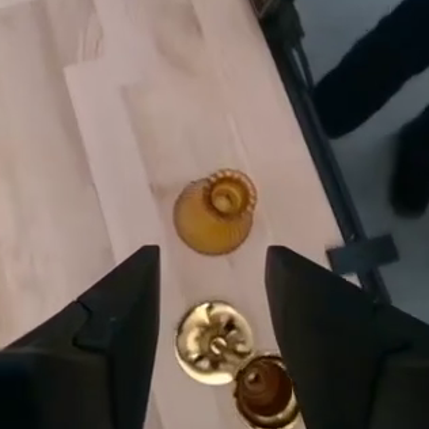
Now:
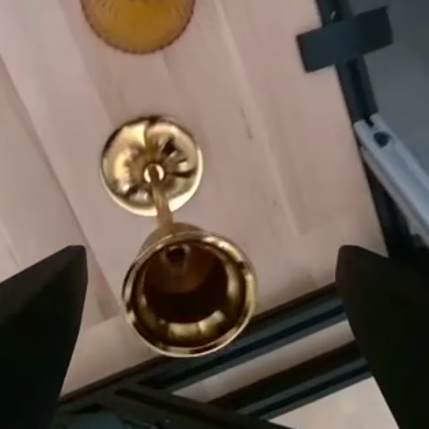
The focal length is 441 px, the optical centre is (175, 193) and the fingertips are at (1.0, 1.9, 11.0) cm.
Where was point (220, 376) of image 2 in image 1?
out of view
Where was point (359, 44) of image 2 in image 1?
[373, 258]
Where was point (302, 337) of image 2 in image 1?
out of view
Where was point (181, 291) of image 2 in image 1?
[263, 403]
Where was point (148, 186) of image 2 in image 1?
[214, 358]
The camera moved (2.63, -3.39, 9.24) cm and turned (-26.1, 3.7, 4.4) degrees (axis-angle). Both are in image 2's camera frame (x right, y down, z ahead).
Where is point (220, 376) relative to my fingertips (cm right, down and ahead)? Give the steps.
Match in image 1: out of view, so can't triangulate
Depth ≈ 32.5 cm
Right of the camera = (x - centre x) * depth / focal length = (220 - 175) * 32.5 / 441 = 3.3 cm
Down from the camera = (y - centre y) * depth / focal length = (376 - 193) * 32.5 / 441 = 13.5 cm
Offset = (right, down, depth) - fingertips = (3.3, 13.5, 32.5) - (1.0, 1.9, 11.0) = (2.3, 11.6, 21.5) cm
If I closed now, would that point be between the fingertips? no
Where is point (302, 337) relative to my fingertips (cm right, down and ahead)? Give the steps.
Match in image 1: out of view, so can't triangulate
Depth ≈ 31.7 cm
Right of the camera = (x - centre x) * depth / focal length = (302 - 175) * 31.7 / 441 = 9.1 cm
Down from the camera = (y - centre y) * depth / focal length = (337 - 193) * 31.7 / 441 = 10.4 cm
Offset = (right, down, depth) - fingertips = (9.1, 10.4, 31.7) - (1.0, 1.9, 11.0) = (8.1, 8.5, 20.7) cm
If I closed now, would that point be between the fingertips? no
